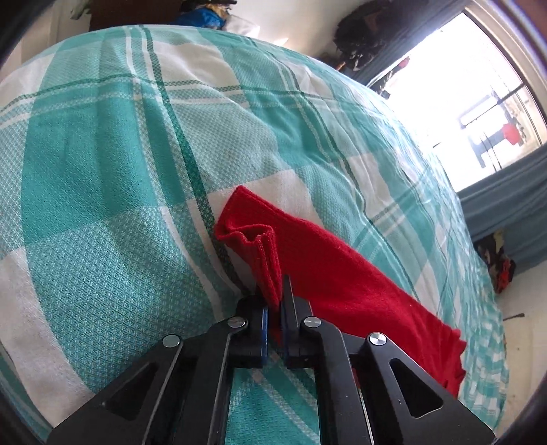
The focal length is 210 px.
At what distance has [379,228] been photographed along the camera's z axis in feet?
0.669

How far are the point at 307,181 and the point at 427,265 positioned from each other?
0.735 ft

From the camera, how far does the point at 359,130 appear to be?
0.263 m

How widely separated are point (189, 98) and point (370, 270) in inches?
6.85

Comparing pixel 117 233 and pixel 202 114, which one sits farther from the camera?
pixel 202 114

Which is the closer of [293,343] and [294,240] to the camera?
[293,343]

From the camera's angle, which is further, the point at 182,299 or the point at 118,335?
the point at 182,299

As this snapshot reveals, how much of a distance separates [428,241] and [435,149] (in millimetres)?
2411

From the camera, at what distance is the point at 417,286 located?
0.201 metres

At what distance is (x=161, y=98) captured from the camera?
0.333 ft

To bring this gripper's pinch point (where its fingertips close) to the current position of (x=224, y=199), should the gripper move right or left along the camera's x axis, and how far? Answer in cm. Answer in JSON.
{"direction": "left", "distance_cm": 2.4}

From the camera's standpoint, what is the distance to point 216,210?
104 millimetres

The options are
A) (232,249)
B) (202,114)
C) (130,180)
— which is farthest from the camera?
(202,114)

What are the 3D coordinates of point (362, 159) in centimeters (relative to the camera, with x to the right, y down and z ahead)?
(11.3, -8.2, 23.5)

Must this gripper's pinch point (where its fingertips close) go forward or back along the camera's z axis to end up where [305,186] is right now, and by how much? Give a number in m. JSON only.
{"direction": "forward", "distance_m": 0.023}

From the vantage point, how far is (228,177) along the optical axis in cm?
11.5

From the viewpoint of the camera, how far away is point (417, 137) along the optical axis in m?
0.672

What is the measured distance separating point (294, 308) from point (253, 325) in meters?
0.019

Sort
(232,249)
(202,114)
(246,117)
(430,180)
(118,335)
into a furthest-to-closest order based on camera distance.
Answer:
(430,180), (246,117), (202,114), (232,249), (118,335)

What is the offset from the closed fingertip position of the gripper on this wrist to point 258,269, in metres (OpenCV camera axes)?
(-0.005, -0.017, -0.045)

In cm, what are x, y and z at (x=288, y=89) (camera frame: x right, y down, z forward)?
(1.9, -15.4, 20.1)

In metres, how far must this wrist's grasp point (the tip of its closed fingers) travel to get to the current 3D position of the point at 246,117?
0.120

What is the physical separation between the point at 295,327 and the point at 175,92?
0.151m

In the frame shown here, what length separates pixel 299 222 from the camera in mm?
114

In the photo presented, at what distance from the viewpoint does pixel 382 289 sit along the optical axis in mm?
139

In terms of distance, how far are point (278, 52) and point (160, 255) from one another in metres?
0.331

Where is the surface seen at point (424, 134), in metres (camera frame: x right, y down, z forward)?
(1.867, -1.116, 1.882)
